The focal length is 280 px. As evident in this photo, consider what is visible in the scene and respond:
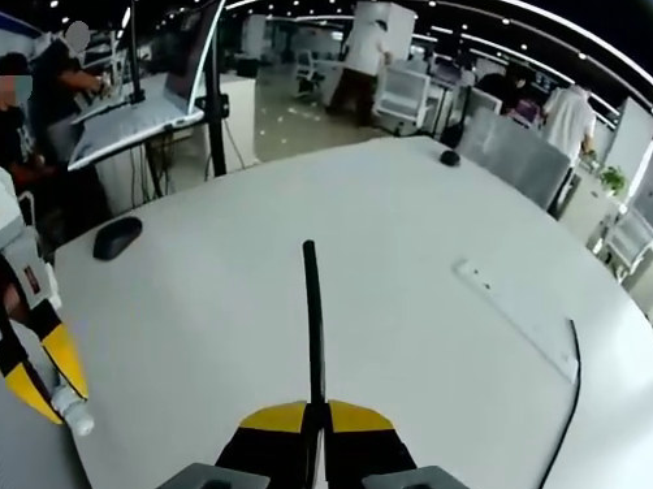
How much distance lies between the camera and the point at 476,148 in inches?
35.90

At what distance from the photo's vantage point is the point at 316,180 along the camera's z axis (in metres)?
0.57

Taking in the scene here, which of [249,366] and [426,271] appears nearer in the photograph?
[249,366]

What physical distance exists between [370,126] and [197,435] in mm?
3391

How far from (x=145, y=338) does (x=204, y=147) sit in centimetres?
192.9

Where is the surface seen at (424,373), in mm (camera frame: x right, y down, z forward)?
(115, 145, 276)

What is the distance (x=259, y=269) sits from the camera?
0.36 m

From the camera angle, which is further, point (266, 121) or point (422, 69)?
point (422, 69)

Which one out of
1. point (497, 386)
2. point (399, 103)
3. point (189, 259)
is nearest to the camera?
point (497, 386)

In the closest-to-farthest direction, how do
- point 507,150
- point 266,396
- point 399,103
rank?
point 266,396, point 507,150, point 399,103

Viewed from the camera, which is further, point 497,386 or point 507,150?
point 507,150

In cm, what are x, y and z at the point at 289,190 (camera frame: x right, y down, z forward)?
(-7.0, -10.4, 52.1)

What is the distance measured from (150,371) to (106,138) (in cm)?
42.2

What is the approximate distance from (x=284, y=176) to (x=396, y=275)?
318 millimetres

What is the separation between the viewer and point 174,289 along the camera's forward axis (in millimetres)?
316

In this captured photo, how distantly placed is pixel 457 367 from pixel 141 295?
413 millimetres

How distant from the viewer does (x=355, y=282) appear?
0.37m

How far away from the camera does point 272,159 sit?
2.21 metres

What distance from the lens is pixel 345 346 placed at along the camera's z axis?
29.3 cm

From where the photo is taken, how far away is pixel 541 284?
42.8 centimetres

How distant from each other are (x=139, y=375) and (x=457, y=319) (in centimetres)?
40.3

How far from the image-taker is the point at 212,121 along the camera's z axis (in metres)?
0.56

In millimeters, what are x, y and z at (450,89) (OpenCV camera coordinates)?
(1263, -1584, 2258)
